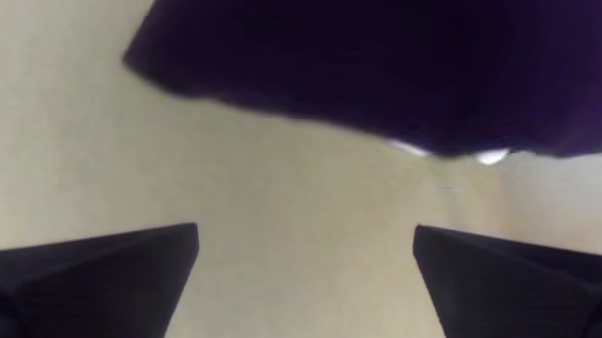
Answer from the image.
- What distance is there between the surface at (266, 239) and the surface at (62, 19) (metres)?
- 0.231 meters or so.
- What distance is there between the surface at (210, 196) and the surface at (451, 164) (metres)?
- 0.382 meters or so.
- What distance is there between the surface at (264, 183) and the surface at (28, 96) (metres)?
- 0.193 meters or so.
